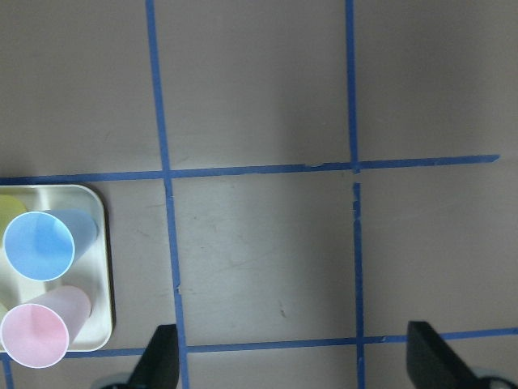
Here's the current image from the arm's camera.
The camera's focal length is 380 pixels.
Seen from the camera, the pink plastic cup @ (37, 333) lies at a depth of 42.2 centimetres.
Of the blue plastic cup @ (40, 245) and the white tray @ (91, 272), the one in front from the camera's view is the blue plastic cup.
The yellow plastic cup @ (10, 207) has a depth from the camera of 46.5 centimetres.
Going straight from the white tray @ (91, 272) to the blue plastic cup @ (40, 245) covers 8.3 centimetres.
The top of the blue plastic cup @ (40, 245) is 8.8 centimetres above the table.
